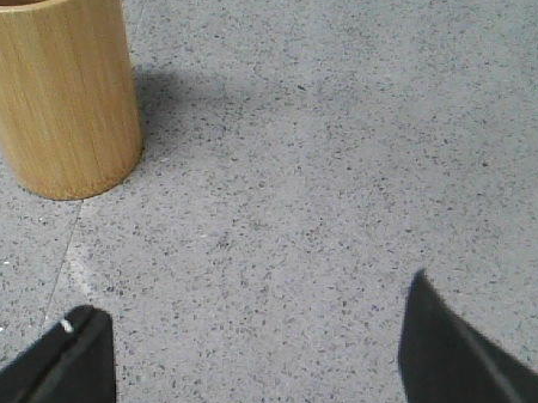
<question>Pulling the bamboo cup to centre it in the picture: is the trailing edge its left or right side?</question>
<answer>left</answer>
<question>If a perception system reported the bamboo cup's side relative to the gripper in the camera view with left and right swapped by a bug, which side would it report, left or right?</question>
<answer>right</answer>
